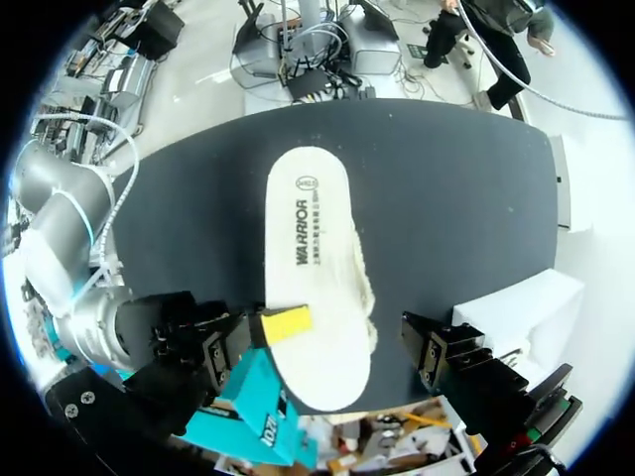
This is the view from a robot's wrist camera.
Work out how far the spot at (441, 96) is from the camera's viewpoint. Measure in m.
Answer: 0.852 m
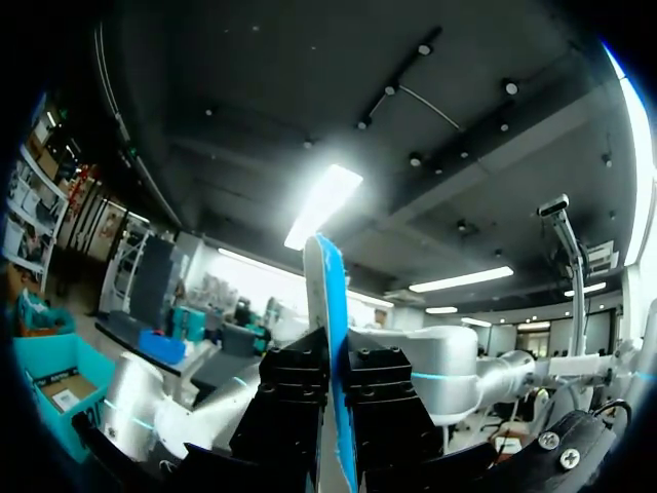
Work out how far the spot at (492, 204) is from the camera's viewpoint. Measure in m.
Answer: 2.279 m
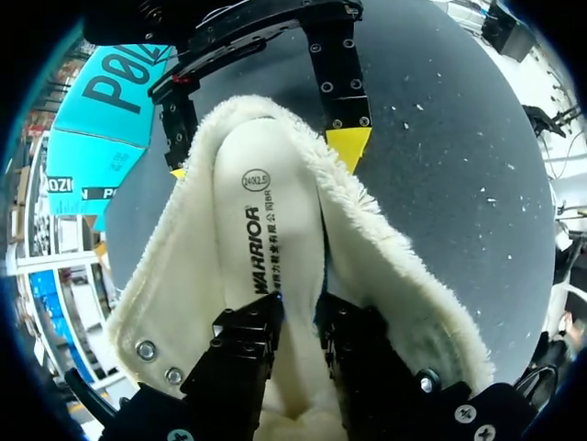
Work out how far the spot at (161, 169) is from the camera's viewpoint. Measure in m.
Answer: 0.156 m
